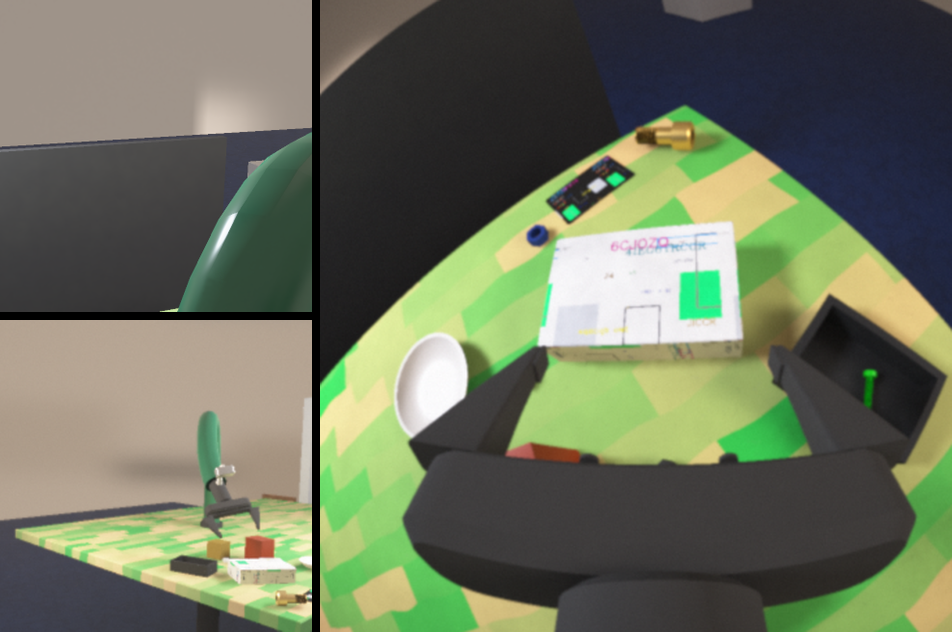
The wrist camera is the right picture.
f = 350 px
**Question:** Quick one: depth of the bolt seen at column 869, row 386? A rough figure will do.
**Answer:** approximately 194 millimeters

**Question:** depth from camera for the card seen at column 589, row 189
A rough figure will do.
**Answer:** approximately 343 millimeters

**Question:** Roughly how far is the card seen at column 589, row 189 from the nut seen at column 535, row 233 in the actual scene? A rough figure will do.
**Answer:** approximately 71 millimeters

